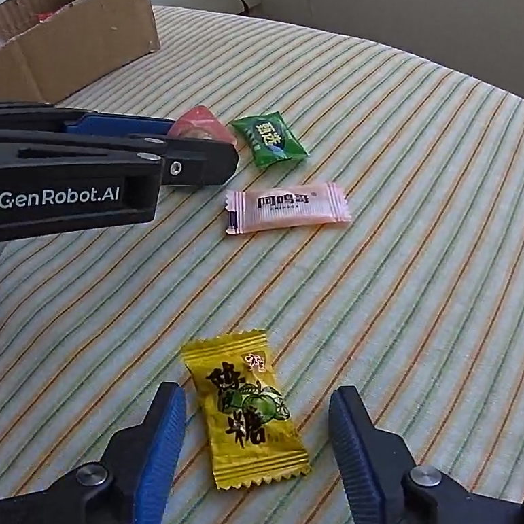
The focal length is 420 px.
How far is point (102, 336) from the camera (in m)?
0.144
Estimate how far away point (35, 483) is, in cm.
11.5
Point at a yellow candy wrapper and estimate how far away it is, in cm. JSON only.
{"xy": [246, 412], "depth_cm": 11.8}
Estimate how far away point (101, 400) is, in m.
0.130
